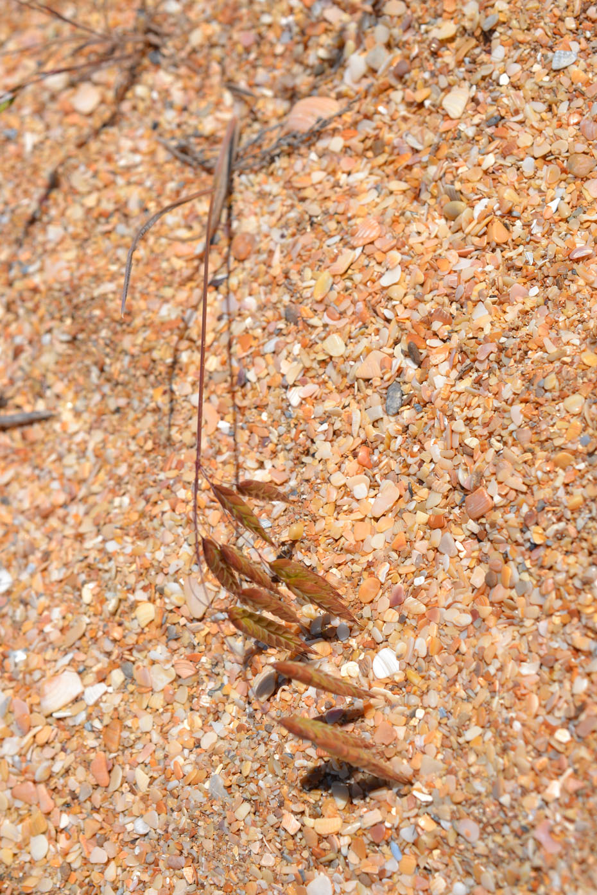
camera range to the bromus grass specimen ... 7.6 inches
